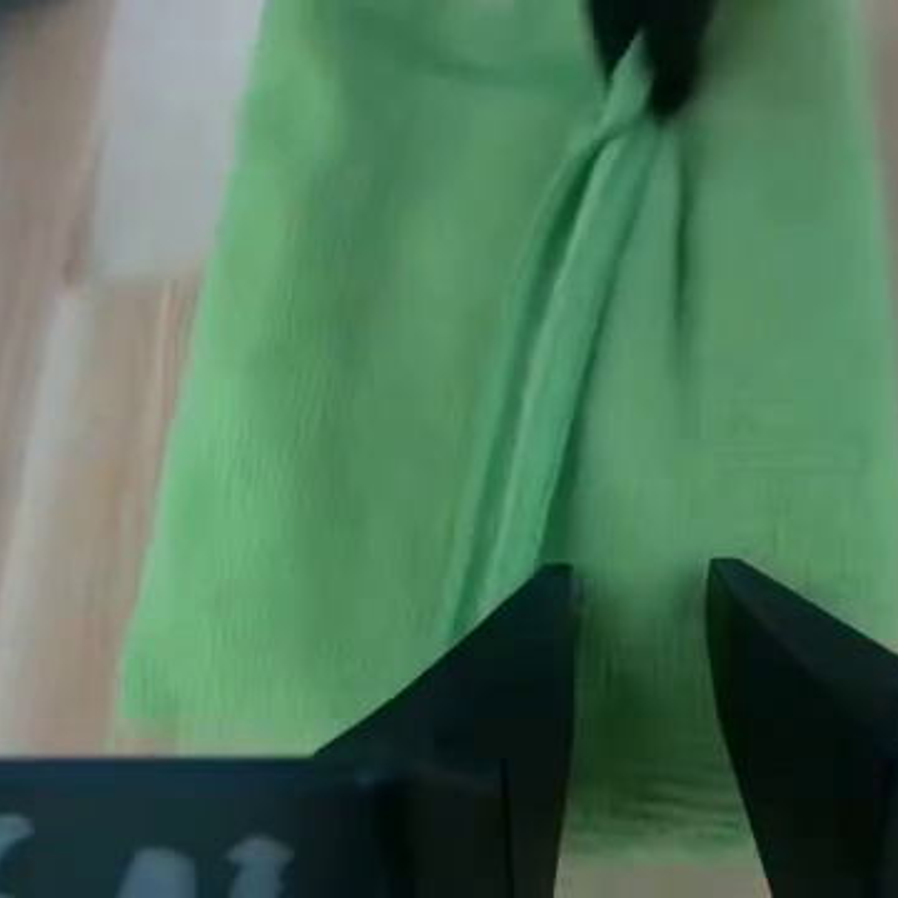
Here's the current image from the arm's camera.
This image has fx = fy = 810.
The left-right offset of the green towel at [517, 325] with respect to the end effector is 2cm left.
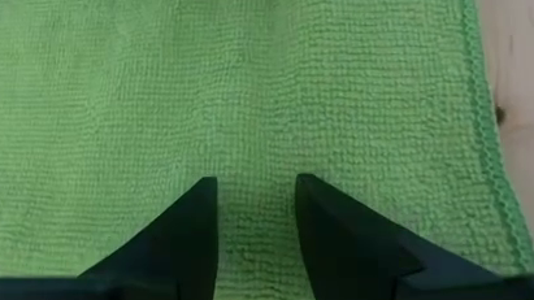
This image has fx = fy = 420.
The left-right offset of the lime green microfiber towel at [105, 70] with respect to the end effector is 5cm left.
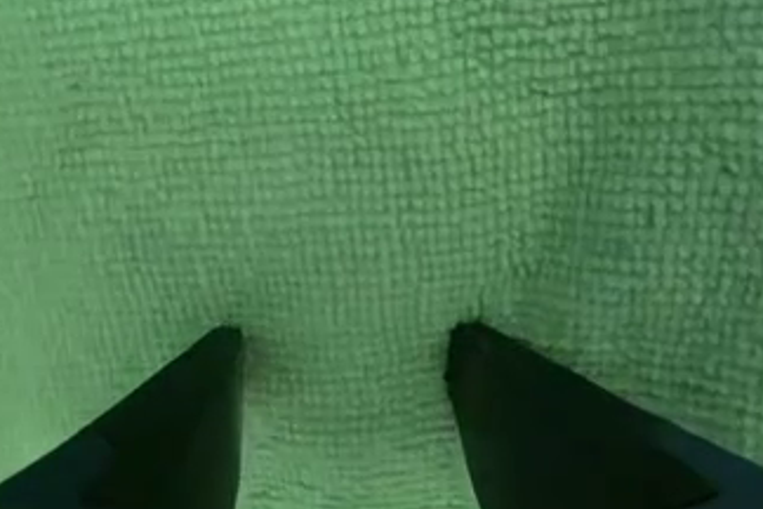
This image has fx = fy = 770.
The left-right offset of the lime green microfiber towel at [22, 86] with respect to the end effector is 4cm left.
